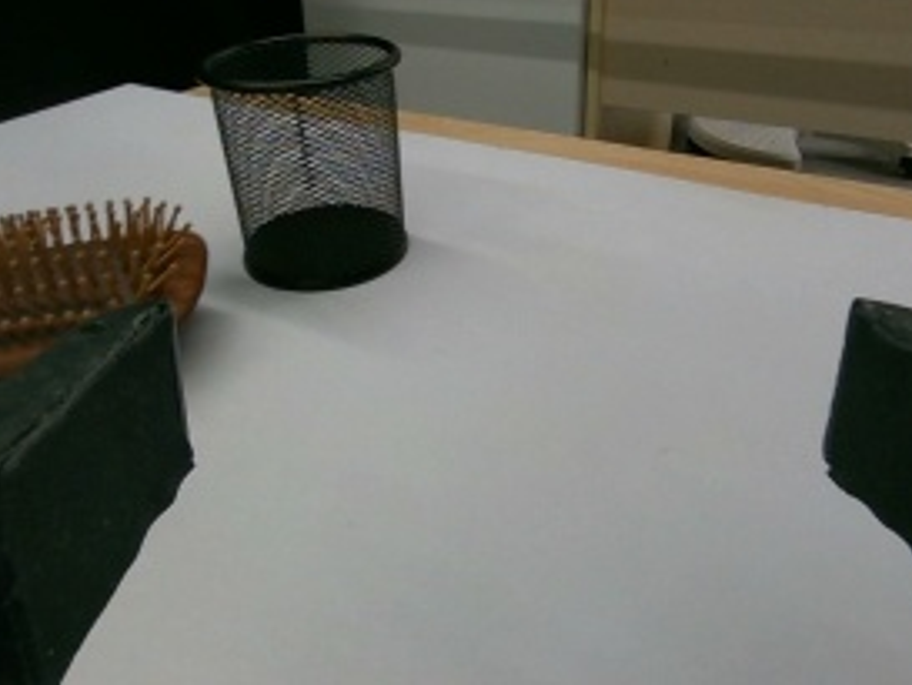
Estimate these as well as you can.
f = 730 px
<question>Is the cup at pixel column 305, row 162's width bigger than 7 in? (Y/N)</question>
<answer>N.</answer>
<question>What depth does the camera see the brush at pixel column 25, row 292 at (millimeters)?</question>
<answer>I'd estimate 300 mm.</answer>
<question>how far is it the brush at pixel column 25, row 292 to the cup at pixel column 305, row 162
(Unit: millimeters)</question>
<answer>Close to 128 mm.</answer>
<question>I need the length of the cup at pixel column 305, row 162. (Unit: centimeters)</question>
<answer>12.5 cm end to end.</answer>
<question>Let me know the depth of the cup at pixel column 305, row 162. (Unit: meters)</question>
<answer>The camera is 0.306 m from the cup at pixel column 305, row 162.</answer>
